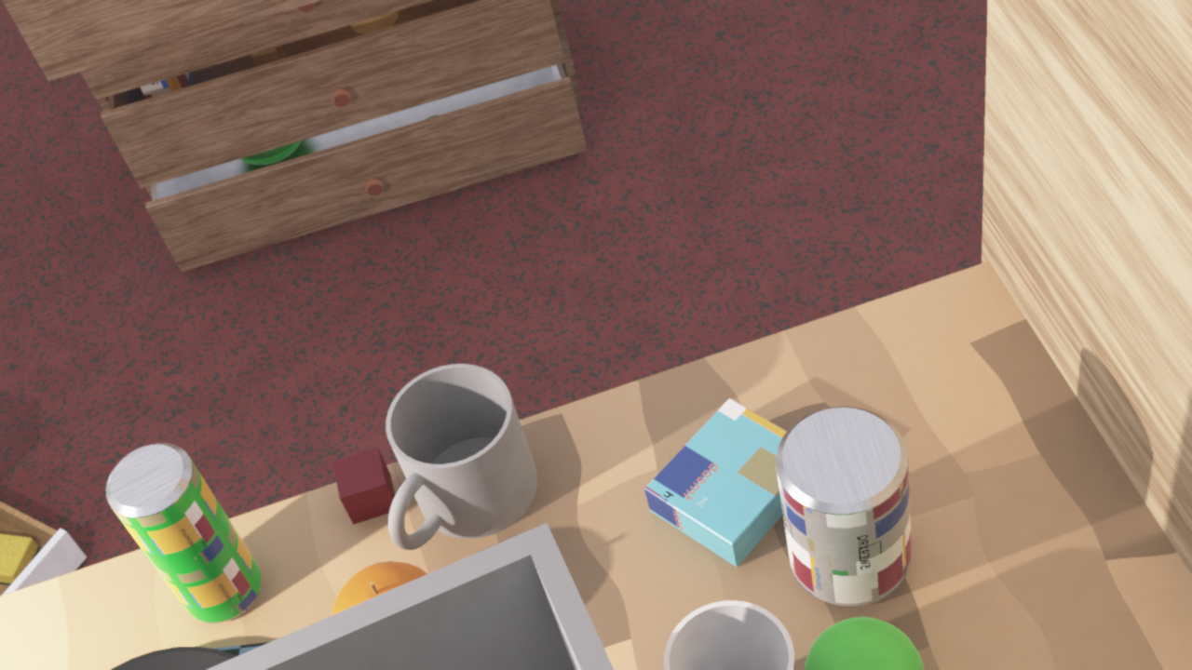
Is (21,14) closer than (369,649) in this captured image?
No

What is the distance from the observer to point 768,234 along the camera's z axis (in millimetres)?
2353

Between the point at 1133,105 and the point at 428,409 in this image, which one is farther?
the point at 428,409

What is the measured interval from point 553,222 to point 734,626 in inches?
62.88

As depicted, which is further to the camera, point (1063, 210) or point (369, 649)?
point (1063, 210)

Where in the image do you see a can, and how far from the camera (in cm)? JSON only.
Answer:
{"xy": [846, 504], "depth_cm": 87.1}

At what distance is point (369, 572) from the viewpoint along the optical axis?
3.124 feet

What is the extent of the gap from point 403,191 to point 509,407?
1.53 m

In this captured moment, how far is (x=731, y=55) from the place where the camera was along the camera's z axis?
2.62 meters

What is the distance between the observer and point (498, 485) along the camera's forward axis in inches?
39.36

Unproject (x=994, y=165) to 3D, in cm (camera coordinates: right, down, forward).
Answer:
(25.9, -11.0, 103.0)

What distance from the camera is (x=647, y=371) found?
2226 millimetres

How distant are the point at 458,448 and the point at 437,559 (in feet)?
0.28

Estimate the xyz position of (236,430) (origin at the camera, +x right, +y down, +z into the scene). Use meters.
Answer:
(-0.519, 0.138, 2.286)

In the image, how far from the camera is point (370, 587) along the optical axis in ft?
3.09

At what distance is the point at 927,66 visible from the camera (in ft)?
8.28

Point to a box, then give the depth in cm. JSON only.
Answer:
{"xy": [723, 483], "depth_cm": 99.3}

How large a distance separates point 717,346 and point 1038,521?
4.174 feet

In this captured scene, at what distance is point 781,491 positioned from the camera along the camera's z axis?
2.958 feet
